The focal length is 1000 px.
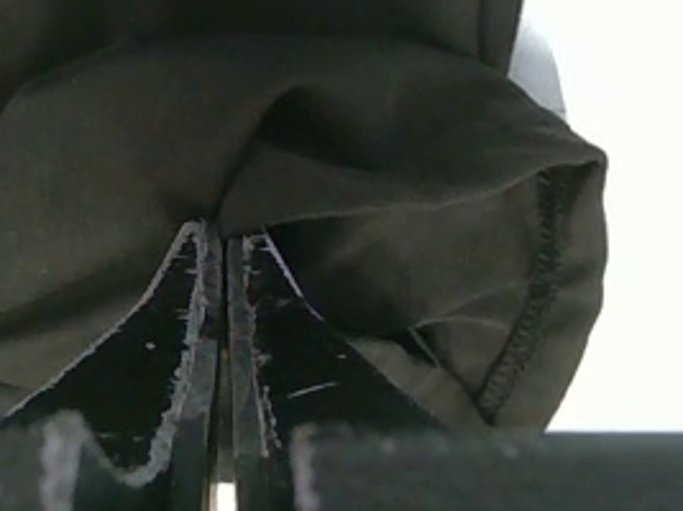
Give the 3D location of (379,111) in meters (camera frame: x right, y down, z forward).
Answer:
(0.006, -0.025, 0.170)

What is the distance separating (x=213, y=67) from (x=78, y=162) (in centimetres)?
2.9

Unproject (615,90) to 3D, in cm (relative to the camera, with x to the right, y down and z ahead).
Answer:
(5.0, -3.0, 18.6)

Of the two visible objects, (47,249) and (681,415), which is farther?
(681,415)

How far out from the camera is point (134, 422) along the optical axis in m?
0.078

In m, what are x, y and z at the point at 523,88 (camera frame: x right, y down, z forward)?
(0.033, -0.031, 0.186)

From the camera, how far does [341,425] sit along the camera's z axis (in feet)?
0.263

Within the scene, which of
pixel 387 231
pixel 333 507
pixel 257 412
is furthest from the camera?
pixel 387 231

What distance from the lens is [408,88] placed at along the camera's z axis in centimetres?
16.9

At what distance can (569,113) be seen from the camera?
0.190 metres

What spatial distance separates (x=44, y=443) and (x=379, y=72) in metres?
0.139

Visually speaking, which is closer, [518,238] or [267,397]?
[267,397]

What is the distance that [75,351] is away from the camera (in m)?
0.196

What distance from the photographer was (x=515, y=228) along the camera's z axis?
0.658ft

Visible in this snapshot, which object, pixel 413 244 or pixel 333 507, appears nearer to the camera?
pixel 333 507

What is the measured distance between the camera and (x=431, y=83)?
0.559 ft

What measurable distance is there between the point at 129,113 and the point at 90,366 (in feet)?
0.276

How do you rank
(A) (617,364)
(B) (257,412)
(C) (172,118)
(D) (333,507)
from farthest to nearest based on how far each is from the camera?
(A) (617,364), (C) (172,118), (B) (257,412), (D) (333,507)

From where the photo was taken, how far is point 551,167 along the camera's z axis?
0.185 meters

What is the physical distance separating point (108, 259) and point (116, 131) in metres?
0.024

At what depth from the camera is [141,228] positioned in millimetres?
171

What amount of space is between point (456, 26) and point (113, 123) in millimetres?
61
